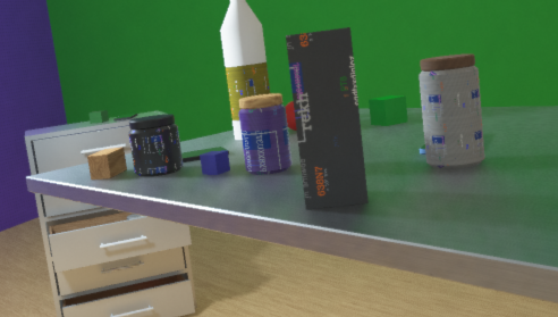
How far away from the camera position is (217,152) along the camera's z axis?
112.0 cm

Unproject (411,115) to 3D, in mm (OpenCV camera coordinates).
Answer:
(288, -94, 1535)

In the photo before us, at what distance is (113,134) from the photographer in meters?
2.562

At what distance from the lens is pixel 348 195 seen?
2.662ft

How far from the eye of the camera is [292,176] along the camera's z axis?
3.352ft

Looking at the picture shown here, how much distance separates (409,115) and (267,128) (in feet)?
1.906

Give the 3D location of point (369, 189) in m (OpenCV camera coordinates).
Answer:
(0.113, 0.038, 0.884)

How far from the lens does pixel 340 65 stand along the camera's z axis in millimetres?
786

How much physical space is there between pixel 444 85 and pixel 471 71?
0.040m

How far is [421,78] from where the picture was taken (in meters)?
0.946

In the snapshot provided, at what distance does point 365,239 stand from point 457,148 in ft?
0.979

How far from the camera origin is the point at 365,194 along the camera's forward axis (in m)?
0.811

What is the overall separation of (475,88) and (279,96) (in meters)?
0.287

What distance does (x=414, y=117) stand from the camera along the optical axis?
149.2cm

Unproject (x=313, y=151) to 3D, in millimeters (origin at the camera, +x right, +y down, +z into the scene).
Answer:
(40, -8, 804)

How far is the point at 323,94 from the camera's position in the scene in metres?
0.792
